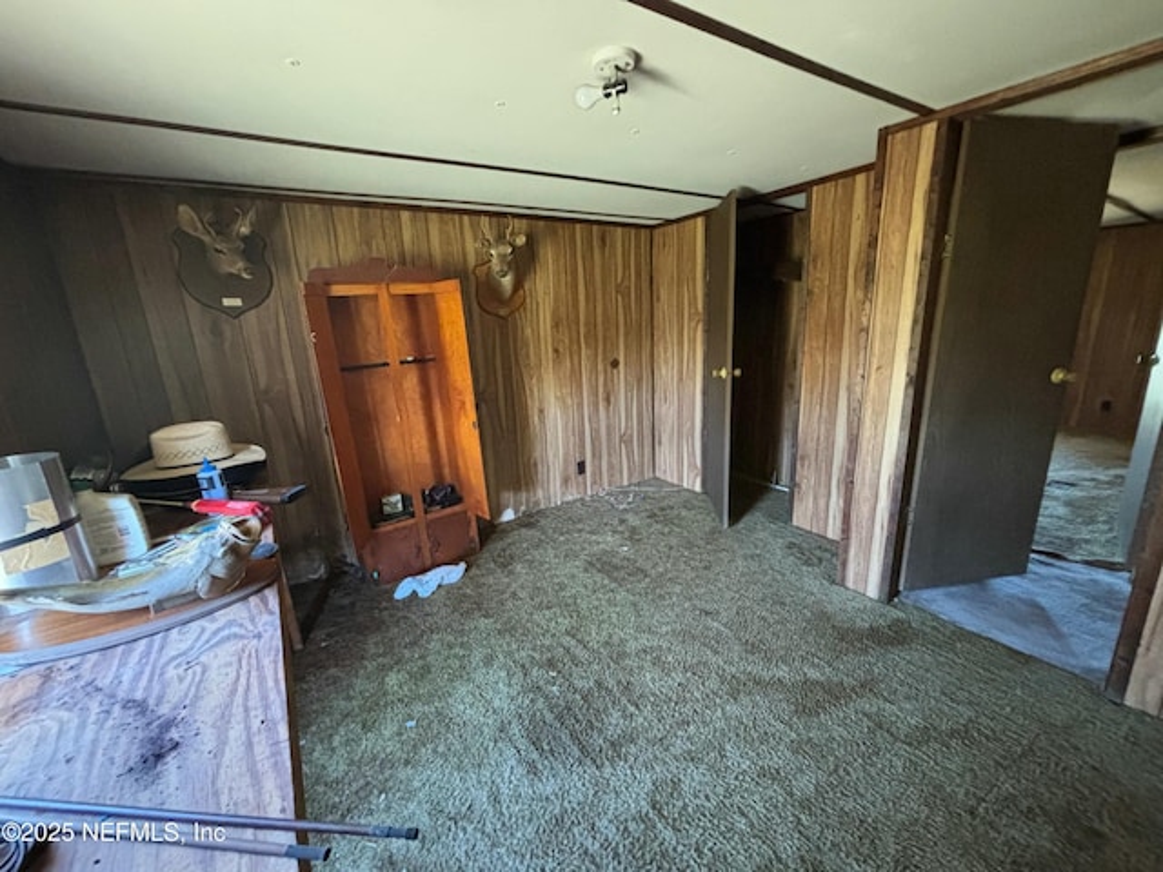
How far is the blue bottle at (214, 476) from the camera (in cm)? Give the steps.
Edge pixels: (206, 457), (217, 500)
True size ≈ 13.9 cm
Apparent size = √((217 - 206)² + (500 - 457)²) = 44 px
Focal length ≈ 460 px
Distance from the camera = focal length × true size / apparent size = 460 × 13.9 / 44 = 145.3 cm
